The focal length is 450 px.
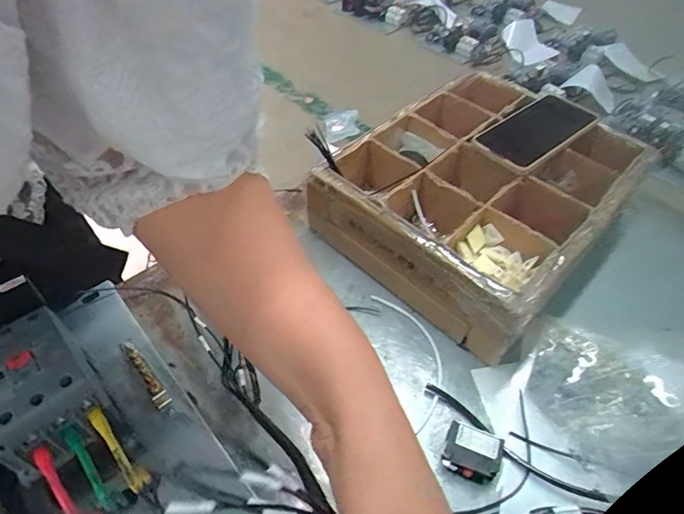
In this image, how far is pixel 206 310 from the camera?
0.903ft

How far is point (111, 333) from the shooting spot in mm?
481

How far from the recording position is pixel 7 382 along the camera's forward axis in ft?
1.065

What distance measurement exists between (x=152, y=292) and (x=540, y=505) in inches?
17.61

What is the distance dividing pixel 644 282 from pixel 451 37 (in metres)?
1.985

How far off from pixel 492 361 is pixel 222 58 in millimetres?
398

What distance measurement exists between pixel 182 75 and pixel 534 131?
73.7 centimetres

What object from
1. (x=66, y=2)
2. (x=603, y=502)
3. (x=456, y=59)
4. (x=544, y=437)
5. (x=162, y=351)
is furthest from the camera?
(x=456, y=59)

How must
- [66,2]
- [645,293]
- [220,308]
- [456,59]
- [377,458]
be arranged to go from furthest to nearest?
1. [456,59]
2. [645,293]
3. [220,308]
4. [377,458]
5. [66,2]

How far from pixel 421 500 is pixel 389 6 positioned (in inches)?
101.45

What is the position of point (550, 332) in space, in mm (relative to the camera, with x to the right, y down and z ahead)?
(228, 82, 495)

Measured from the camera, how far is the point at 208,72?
0.201 metres

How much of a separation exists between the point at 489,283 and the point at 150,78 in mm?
327

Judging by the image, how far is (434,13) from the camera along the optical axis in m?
2.320

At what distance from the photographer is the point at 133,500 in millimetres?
374

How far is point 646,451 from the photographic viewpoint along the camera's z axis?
39.1 centimetres

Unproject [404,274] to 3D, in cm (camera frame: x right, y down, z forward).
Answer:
(6.8, 1.9, 49.8)

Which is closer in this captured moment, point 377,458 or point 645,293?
point 377,458

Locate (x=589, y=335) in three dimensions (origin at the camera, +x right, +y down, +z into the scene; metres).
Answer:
(0.272, 0.086, 0.496)

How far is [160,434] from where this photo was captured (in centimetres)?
41.2

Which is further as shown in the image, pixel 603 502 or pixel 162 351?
pixel 162 351

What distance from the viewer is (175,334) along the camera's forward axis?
0.494 metres

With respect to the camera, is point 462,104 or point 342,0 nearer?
point 462,104
